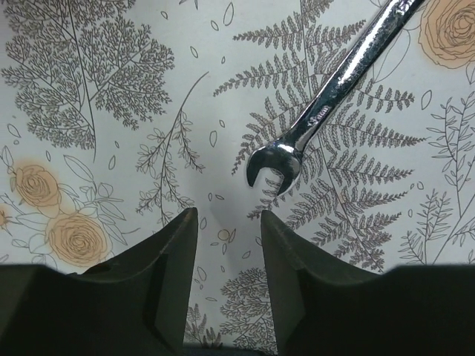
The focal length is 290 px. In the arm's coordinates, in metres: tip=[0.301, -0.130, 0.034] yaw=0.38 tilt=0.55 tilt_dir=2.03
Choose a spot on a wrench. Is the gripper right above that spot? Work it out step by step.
Wrench: at (283, 155)
Going straight down, the gripper lands at: (231, 201)
Gap right in the image ≈ 0.029 m
Gap up in the image ≈ 0.028 m
Image right, in the arm's axes = (cos(yaw), sin(yaw)) = (cos(0.38), sin(0.38)) = (0.929, 0.371)
Image up, in the arm's axes = (-sin(yaw), cos(yaw)) = (-0.371, 0.929)
Move = gap right * image right + gap up * image up = 0.029 * (0.929, 0.371) + 0.028 * (-0.371, 0.929) = (0.017, 0.037) m
Goal = tip + move = (0.301, -0.130) + (0.017, 0.037) = (0.318, -0.093) m
Distance to move = sqrt(0.017^2 + 0.037^2) = 0.041 m
Lined up (within 0.02 m)? 0.041 >= 0.02, so no
